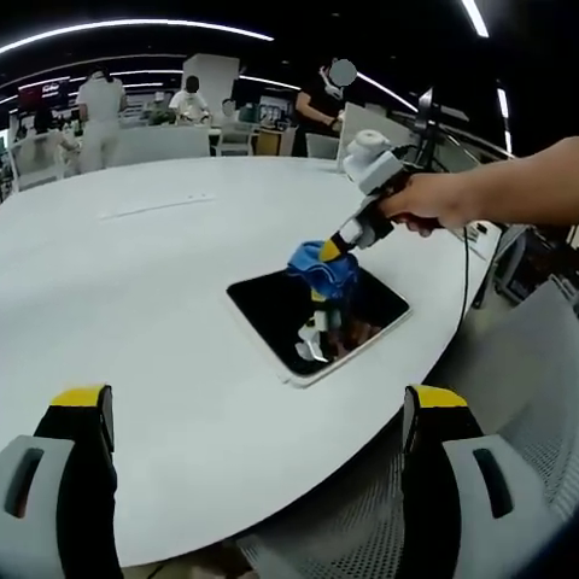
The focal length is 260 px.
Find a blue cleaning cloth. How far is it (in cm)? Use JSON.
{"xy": [332, 278], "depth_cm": 33.5}
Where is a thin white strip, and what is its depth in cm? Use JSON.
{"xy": [251, 79], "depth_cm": 385.0}
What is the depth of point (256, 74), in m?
3.783
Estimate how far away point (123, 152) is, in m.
0.985
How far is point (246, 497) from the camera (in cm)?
14.3
